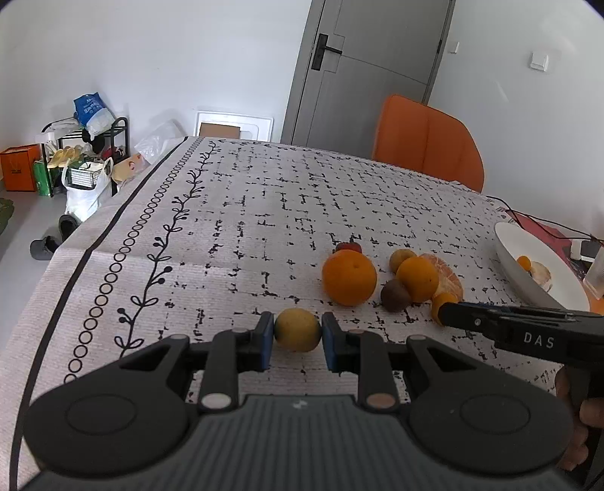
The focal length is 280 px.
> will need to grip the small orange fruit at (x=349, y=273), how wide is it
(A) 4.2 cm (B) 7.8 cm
A
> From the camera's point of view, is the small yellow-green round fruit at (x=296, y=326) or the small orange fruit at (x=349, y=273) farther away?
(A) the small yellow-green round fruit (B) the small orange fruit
B
